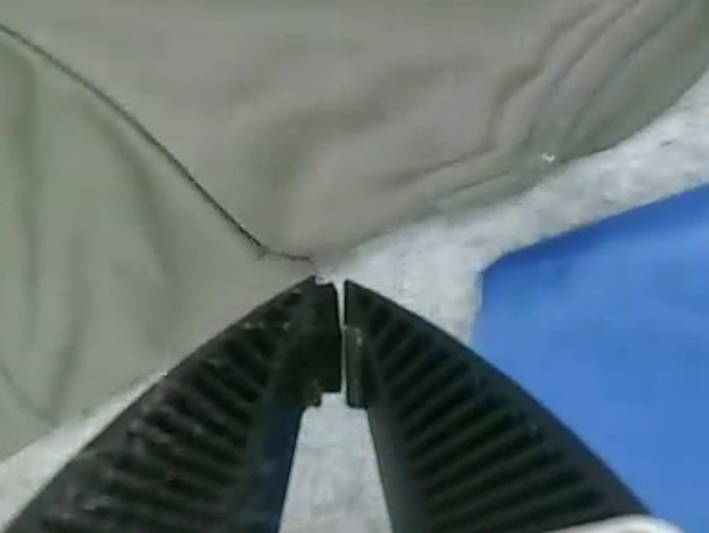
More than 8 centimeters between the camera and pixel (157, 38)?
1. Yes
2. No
1
